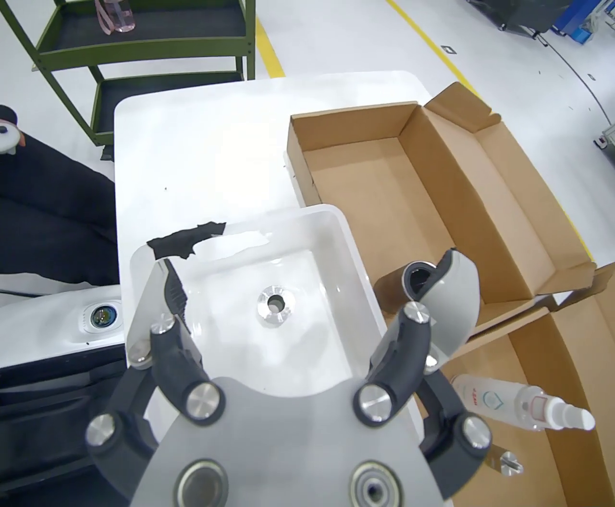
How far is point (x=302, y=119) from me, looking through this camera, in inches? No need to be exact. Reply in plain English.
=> Point (x=302, y=119) appears at a camera distance of 12 in.
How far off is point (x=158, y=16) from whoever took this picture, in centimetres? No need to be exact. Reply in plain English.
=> Measured from the camera, point (x=158, y=16) is 76 cm away.
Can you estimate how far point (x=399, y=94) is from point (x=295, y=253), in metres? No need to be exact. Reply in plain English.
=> In the real scene, point (x=295, y=253) and point (x=399, y=94) are separated by 0.40 m, point to point.
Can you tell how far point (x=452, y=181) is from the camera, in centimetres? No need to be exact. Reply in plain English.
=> From the lens, point (x=452, y=181) is about 32 cm away.
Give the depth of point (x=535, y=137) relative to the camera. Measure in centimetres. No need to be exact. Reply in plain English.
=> Point (x=535, y=137) has a depth from the camera of 145 cm.
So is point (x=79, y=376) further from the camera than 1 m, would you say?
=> no
